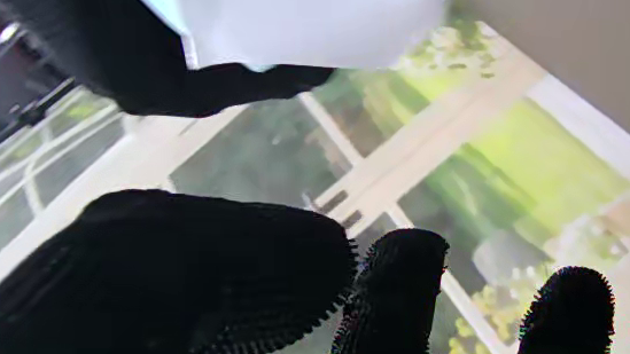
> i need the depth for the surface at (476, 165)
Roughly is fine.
roughly 58cm
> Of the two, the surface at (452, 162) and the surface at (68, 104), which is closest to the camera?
the surface at (452, 162)
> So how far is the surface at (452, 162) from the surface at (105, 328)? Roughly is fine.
roughly 55cm
